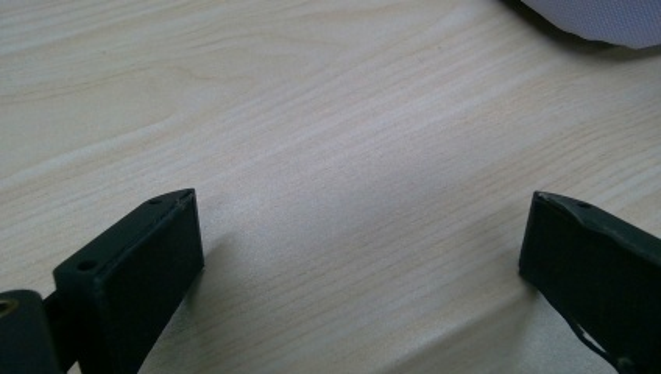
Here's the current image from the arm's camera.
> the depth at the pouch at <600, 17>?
0.125 m
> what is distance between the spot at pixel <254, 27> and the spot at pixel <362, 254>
0.107 m
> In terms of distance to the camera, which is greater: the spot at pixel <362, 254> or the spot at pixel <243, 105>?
The spot at pixel <243, 105>
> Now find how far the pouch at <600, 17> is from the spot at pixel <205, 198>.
0.157 m
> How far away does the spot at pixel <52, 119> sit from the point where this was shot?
0.124 m
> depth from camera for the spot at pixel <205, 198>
0.109 m
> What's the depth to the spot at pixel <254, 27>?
0.144 m
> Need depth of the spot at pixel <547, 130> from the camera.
0.120 m
